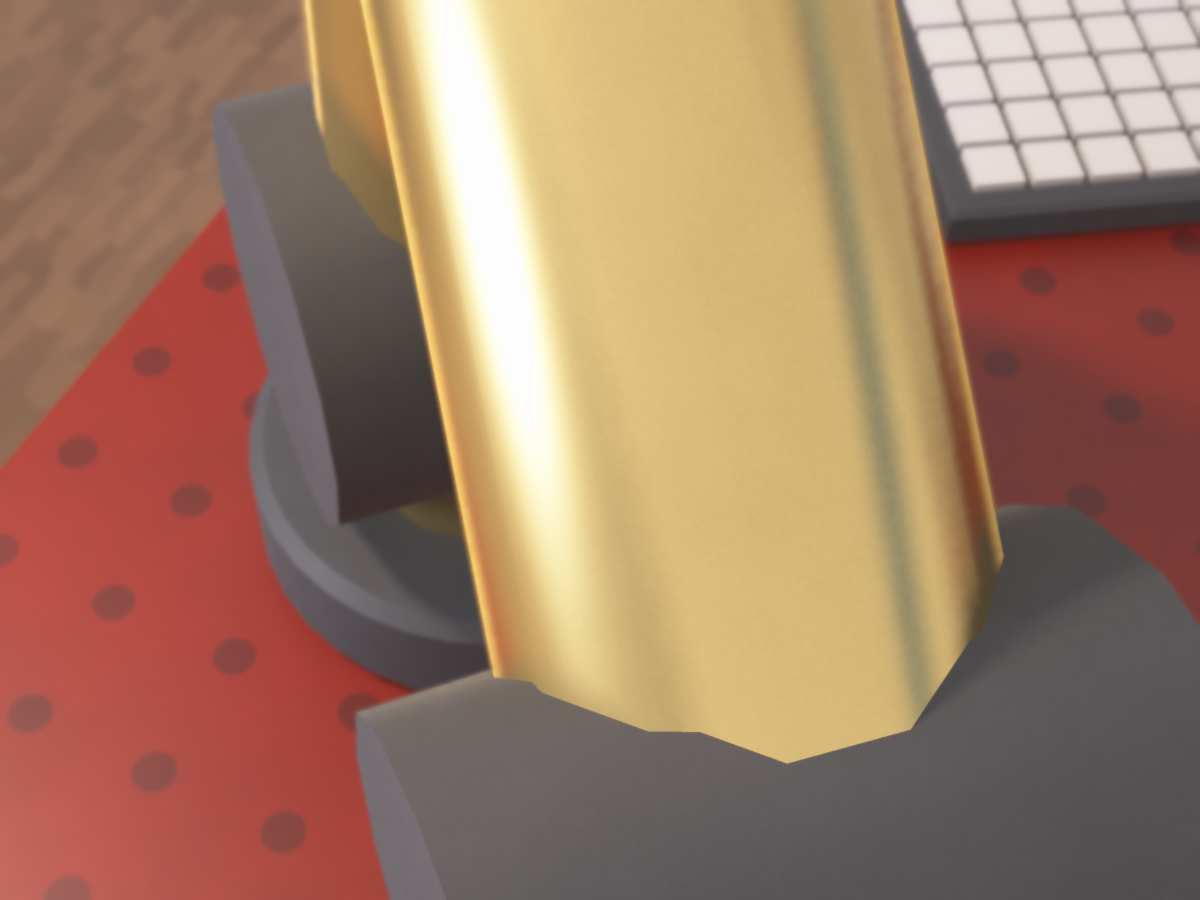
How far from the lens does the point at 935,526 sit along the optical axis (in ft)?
0.835

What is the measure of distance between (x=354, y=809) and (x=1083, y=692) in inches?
10.12

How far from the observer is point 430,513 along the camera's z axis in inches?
18.58

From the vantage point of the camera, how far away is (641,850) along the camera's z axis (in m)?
0.236

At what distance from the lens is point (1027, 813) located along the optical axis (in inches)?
9.51

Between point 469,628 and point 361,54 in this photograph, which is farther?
point 469,628

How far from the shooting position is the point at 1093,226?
594 mm

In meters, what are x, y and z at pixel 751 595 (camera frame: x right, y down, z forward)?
(0.020, 0.019, 0.244)

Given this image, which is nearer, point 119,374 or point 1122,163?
point 119,374

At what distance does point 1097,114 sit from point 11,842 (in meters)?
0.394

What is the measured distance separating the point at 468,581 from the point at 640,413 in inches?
9.02

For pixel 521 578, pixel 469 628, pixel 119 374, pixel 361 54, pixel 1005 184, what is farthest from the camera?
pixel 1005 184

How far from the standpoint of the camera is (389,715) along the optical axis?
0.266 m

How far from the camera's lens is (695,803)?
0.787 ft

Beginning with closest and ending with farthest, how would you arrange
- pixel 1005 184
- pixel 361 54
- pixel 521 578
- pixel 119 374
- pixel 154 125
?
1. pixel 521 578
2. pixel 361 54
3. pixel 119 374
4. pixel 1005 184
5. pixel 154 125

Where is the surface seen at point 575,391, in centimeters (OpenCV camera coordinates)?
(-0.3, -0.8, 24.8)

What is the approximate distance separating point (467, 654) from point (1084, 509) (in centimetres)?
18.5

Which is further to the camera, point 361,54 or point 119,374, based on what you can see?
point 119,374

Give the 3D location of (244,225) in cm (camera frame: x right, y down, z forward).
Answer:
(-8.3, -5.2, 44.0)

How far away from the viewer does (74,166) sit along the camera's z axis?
1.448 m

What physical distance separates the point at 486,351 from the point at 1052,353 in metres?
0.345

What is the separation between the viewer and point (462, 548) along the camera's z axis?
475mm

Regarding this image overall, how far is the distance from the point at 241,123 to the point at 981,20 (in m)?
0.315
